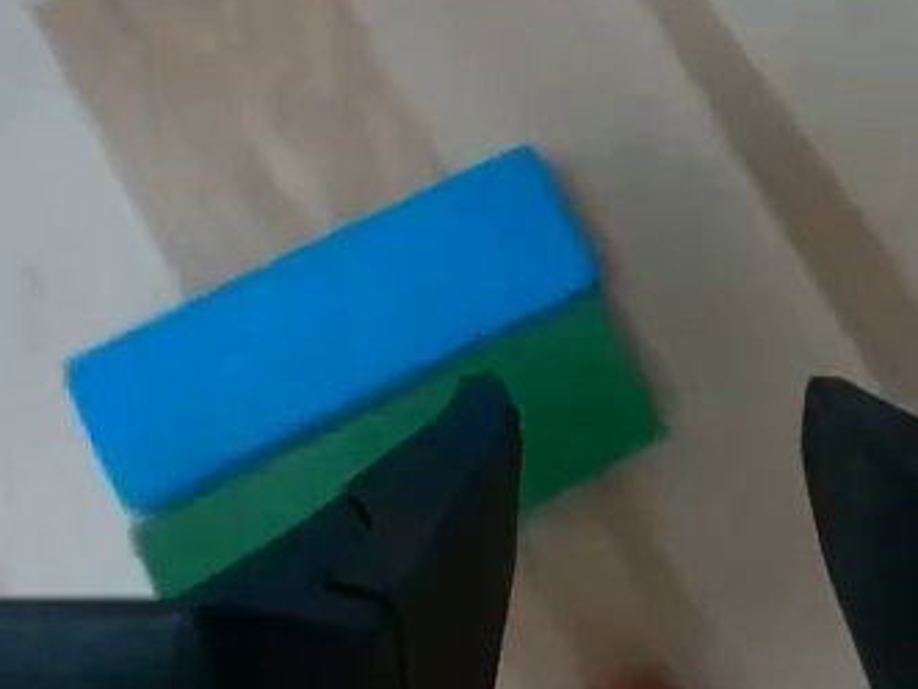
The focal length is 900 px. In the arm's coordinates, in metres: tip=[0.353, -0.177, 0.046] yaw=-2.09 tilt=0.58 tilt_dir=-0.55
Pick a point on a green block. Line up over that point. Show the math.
Green block: pixel (559, 361)
Where the gripper would land: (646, 433)
Error right in the image ≈ -0.013 m
Error up in the image ≈ 0.011 m
Image right, in the arm's axes = (cos(yaw), sin(yaw)) = (cos(-2.09), sin(-2.09)) = (-0.496, -0.868)
Image up, in the arm's axes = (-sin(yaw), cos(yaw)) = (0.868, -0.496)
Move = error right * image right + error up * image up = -0.013 * (-0.496, -0.868) + 0.011 * (0.868, -0.496) = (0.016, 0.006) m
Target = tip + move = (0.353, -0.177) + (0.016, 0.006) = (0.369, -0.171) m
Distance to move = sqrt(0.016^2 + 0.006^2) = 0.017 m
Lined up to begin with (within 0.02 m)? 0.017 < 0.02, so yes
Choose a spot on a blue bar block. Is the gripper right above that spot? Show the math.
Blue bar block: pixel (241, 372)
Where the gripper would land: (646, 433)
Error right in the image ≈ -0.059 m
Error up in the image ≈ 0.009 m
Image right, in the arm's axes = (cos(yaw), sin(yaw)) = (cos(-2.09), sin(-2.09)) = (-0.496, -0.868)
Image up, in the arm's axes = (-sin(yaw), cos(yaw)) = (0.868, -0.496)
Move = error right * image right + error up * image up = -0.059 * (-0.496, -0.868) + 0.009 * (0.868, -0.496) = (0.037, 0.047) m
Target = tip + move = (0.353, -0.177) + (0.037, 0.047) = (0.390, -0.130) m
Distance to move = sqrt(0.037^2 + 0.047^2) = 0.060 m
Lined up (within 0.02 m)? 0.060 >= 0.02, so no
